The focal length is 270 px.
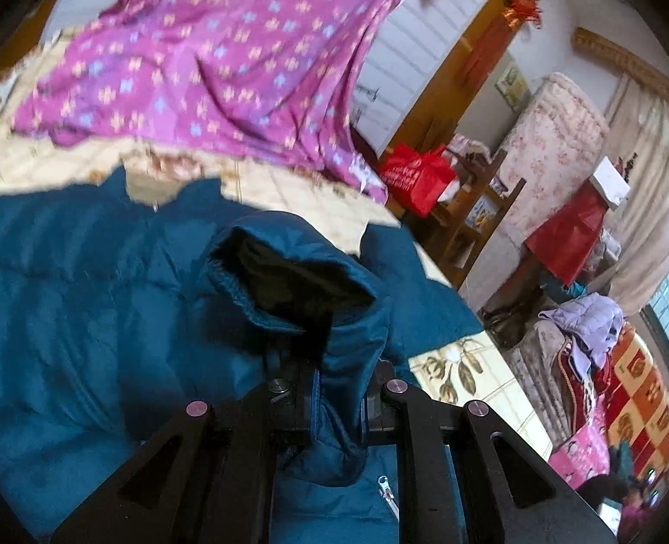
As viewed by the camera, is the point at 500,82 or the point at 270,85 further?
the point at 500,82

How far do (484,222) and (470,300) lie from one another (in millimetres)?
595

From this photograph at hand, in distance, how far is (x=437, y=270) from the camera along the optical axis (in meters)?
0.688

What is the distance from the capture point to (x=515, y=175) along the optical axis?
1240 mm

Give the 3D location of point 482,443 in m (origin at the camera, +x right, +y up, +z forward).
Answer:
(0.036, -0.042, 0.047)

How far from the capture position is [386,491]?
0.568 feet

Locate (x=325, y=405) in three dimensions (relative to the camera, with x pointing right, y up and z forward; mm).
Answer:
(-3, -44, 80)

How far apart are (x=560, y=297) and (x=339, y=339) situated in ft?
5.625

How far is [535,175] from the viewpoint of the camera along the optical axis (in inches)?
46.78

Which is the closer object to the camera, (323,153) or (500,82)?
(323,153)

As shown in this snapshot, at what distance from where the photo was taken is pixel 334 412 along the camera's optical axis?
77 mm

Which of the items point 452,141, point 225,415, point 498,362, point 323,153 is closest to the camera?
point 225,415

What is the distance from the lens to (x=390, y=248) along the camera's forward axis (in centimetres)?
34.7

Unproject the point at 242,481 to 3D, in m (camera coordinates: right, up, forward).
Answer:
(-0.019, -0.044, 0.040)

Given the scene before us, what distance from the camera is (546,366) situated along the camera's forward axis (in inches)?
28.49

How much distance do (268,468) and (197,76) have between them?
2.973 feet

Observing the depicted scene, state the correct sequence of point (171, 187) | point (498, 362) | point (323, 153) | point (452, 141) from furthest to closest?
point (452, 141) > point (323, 153) > point (498, 362) > point (171, 187)

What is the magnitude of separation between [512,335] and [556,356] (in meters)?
0.868

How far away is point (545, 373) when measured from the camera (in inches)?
28.25

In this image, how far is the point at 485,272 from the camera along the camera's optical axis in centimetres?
149.7

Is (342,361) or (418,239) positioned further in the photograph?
(418,239)

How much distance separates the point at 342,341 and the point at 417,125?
1420 millimetres

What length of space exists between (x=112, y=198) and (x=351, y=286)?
0.338m
